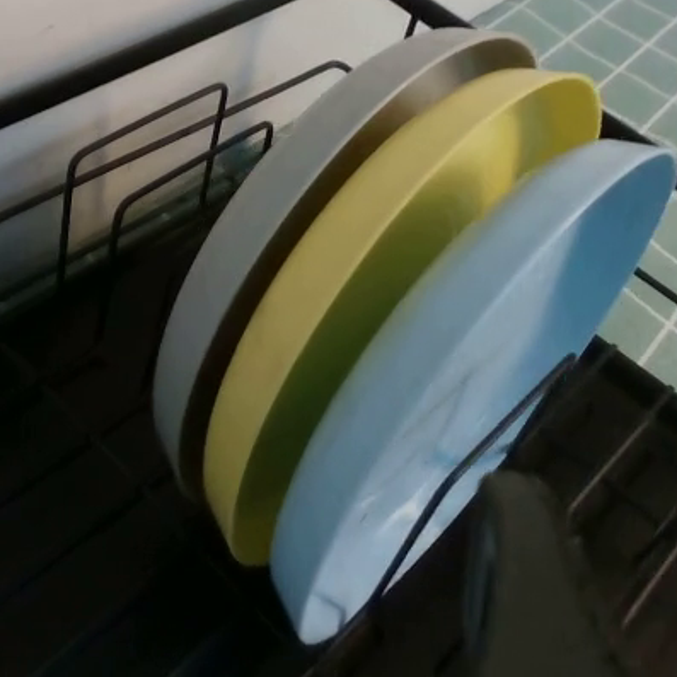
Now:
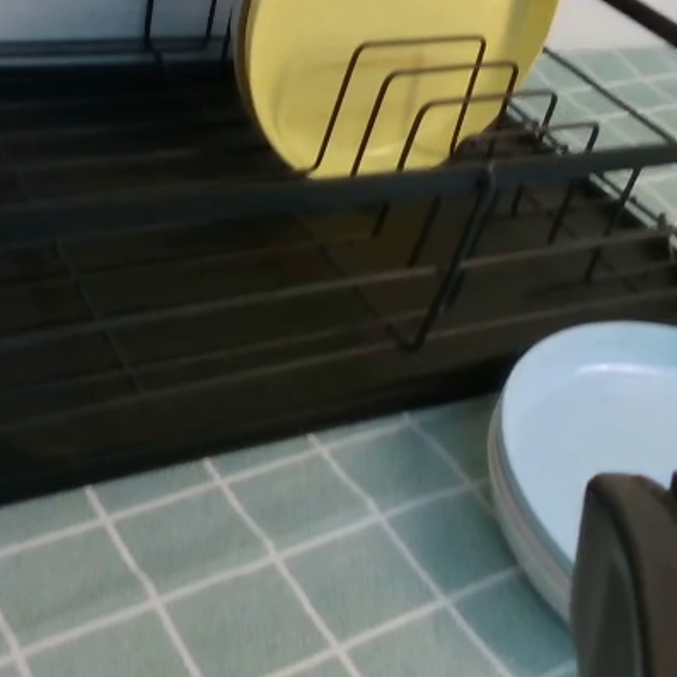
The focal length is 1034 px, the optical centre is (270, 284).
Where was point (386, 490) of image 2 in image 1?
out of view
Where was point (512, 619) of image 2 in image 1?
out of view
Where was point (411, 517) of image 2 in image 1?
out of view
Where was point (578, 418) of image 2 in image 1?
out of view
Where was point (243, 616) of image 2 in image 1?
out of view
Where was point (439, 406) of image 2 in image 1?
out of view
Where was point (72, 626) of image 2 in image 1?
out of view
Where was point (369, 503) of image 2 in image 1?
out of view
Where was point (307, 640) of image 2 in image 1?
out of view
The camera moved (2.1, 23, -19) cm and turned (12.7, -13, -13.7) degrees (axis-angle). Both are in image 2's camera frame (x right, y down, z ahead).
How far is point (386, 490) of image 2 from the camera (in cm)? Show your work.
In image 1: out of view, so can't triangulate
Estimated depth ≈ 43.5 cm
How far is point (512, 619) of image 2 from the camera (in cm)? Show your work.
In image 1: out of view, so can't triangulate
Estimated depth ≈ 39.5 cm
